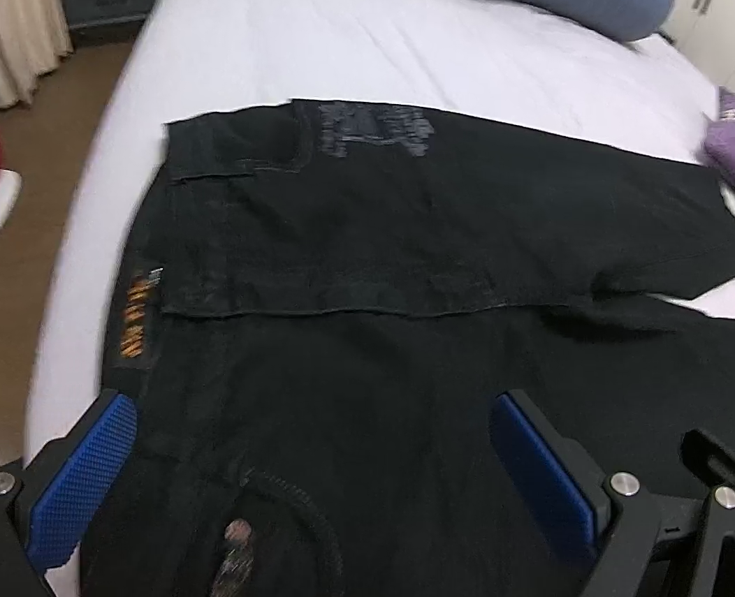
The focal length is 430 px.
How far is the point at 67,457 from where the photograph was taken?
0.069 metres

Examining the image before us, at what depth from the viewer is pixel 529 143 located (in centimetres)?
35.8

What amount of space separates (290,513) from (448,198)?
0.737 feet

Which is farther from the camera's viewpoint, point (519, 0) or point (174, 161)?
point (519, 0)

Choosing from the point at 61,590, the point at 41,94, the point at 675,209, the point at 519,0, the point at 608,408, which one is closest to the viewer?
the point at 61,590

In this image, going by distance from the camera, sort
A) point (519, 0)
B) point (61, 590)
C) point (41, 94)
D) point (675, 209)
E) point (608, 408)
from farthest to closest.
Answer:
point (41, 94), point (519, 0), point (675, 209), point (608, 408), point (61, 590)

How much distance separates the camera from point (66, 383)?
7.35 inches

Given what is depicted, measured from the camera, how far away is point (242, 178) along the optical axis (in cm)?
27.4

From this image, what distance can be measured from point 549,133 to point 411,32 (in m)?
0.245

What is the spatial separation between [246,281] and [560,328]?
19.2cm

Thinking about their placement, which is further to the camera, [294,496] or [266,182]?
[266,182]

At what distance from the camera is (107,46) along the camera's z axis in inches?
46.82

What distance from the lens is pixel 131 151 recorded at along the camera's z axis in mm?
283

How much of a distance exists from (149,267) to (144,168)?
3.98 inches

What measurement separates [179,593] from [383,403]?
0.133 m

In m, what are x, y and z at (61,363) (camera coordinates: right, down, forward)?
(-0.166, 0.040, 0.191)

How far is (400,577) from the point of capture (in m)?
0.166

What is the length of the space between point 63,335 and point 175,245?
0.088 meters

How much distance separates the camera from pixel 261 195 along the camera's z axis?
0.881 feet

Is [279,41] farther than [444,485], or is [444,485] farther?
[279,41]

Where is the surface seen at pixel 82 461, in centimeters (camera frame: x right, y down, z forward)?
(-5.9, 3.7, 7.2)

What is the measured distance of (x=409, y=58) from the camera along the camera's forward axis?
1.437 feet

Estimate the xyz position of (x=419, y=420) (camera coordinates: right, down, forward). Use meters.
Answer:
(0.027, 0.061, 0.207)
